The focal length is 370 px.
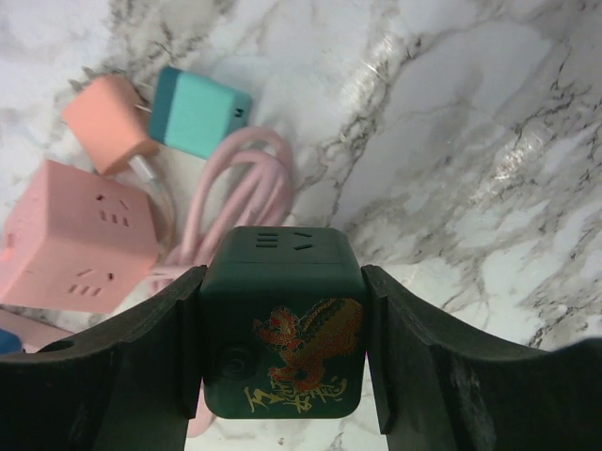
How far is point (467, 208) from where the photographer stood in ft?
0.66

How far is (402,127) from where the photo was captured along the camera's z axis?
0.649 feet

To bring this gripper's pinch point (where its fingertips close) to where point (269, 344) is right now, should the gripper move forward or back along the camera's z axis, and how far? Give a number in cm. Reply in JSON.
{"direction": "back", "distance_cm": 3.5}

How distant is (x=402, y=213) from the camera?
20.9cm

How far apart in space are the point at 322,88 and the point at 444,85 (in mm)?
64

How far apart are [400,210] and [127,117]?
6.35 inches

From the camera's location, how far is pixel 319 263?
12.3cm

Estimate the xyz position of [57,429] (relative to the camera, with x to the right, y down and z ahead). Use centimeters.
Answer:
(-3.9, 3.3, 5.9)

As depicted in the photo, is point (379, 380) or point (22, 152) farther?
point (22, 152)

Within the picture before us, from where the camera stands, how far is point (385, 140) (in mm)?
201

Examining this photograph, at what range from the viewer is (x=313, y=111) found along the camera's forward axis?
0.21 metres

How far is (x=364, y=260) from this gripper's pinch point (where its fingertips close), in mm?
84

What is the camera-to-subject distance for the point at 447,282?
21.4 centimetres

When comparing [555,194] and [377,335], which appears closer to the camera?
[377,335]

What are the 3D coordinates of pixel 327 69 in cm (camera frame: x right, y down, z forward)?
(1.3, -8.5, 19.8)

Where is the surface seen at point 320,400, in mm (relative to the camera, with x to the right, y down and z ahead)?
(6, 57, 121)

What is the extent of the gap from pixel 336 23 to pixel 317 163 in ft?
0.24

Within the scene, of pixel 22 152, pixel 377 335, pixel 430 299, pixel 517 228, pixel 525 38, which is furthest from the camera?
pixel 22 152

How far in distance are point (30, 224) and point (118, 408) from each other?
0.495 ft

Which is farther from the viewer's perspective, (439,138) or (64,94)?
(64,94)

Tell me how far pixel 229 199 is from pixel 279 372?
11.2 centimetres

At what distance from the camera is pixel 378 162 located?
205 millimetres

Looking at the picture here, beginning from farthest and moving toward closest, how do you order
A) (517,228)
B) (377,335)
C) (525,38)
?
(517,228) > (525,38) > (377,335)

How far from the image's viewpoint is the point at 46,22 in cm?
22.7

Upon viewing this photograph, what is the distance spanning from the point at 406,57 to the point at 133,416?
19.2 centimetres

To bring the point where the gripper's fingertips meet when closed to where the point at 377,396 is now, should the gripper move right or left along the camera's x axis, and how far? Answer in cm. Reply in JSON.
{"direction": "right", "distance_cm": 3.2}

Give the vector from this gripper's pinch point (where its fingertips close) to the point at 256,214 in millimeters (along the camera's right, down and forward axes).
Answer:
(-20, -27, 55)
